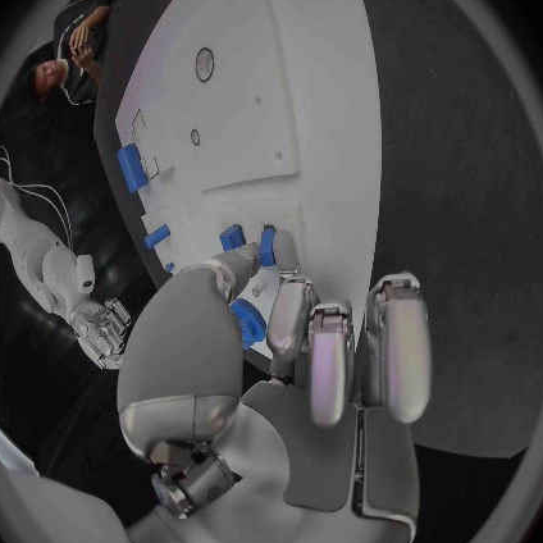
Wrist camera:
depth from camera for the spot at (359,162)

From the lens, the spot at (359,162) is about 87 millimeters away.

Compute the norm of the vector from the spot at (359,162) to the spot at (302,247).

The real-world distance between the spot at (359,162) and the spot at (302,247) is approximately 65 millimeters.

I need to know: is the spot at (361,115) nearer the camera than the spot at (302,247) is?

yep

